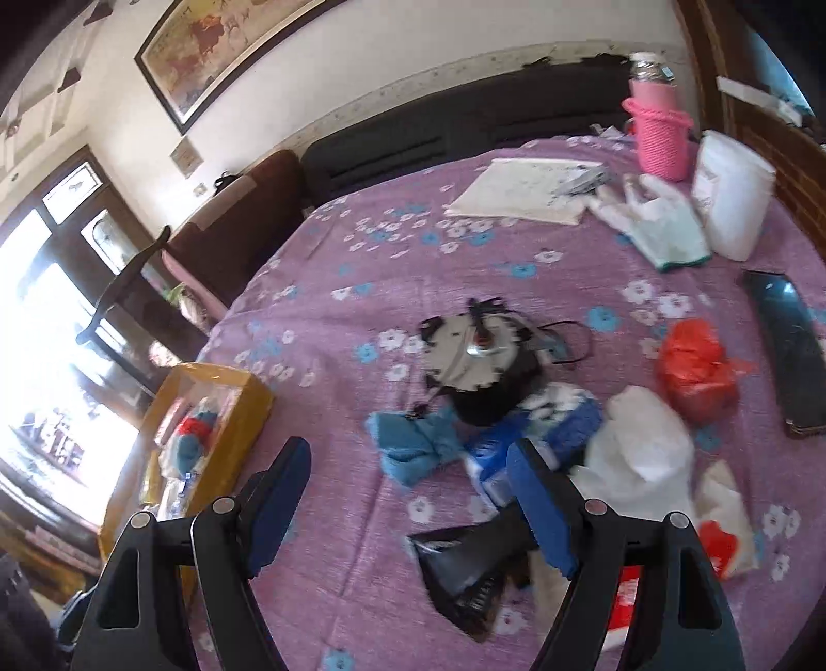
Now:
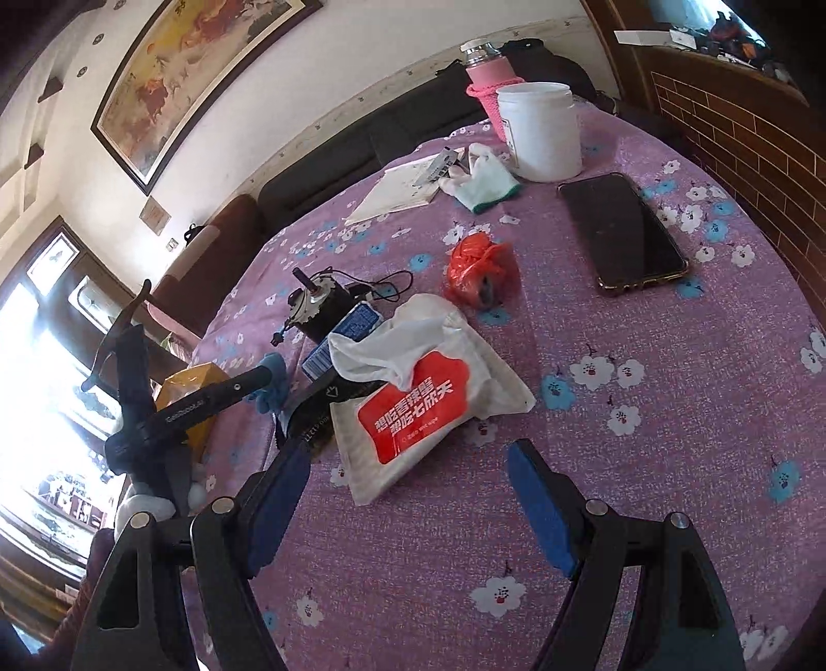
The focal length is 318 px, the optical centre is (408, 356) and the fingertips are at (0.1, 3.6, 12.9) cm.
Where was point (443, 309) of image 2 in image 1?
[674, 424]
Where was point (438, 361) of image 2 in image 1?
[715, 534]
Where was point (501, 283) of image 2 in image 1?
[722, 401]
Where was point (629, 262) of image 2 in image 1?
[819, 402]
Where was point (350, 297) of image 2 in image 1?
[528, 356]
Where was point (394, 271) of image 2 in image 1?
[562, 318]
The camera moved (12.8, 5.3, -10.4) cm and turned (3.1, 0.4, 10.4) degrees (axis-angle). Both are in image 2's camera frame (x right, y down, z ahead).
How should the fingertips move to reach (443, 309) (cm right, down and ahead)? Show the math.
In image 1: (674, 424)
Lens distortion: too large to triangulate
Depth ≈ 23.1 cm
Right of the camera = (x − centre x) × depth ÷ focal length = (443 − 408) × 23.1 ÷ 318 = 2.5 cm
Down from the camera = (y − centre y) × depth ÷ focal length = (309 − 356) × 23.1 ÷ 318 = -3.4 cm
Offset = (right, down, depth) − fingertips = (2.5, -3.4, 23.1) − (0.1, 3.6, 12.9) = (2.4, -7.0, 10.2) cm
Is that point where the fingertips would close? no
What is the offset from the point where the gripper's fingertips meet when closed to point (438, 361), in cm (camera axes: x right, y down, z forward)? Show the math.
In image 1: (715, 534)
Lens distortion: too large to triangulate
Depth ≈ 17.1 cm
Right of the camera = (x − centre x) × depth ÷ focal length = (438 − 408) × 17.1 ÷ 318 = 1.6 cm
Down from the camera = (y − centre y) × depth ÷ focal length = (361 − 356) × 17.1 ÷ 318 = 0.3 cm
Offset = (right, down, depth) − fingertips = (1.6, 0.3, 17.1) − (0.1, 3.6, 12.9) = (1.5, -3.3, 4.2) cm
Is that point where the fingertips would close? no
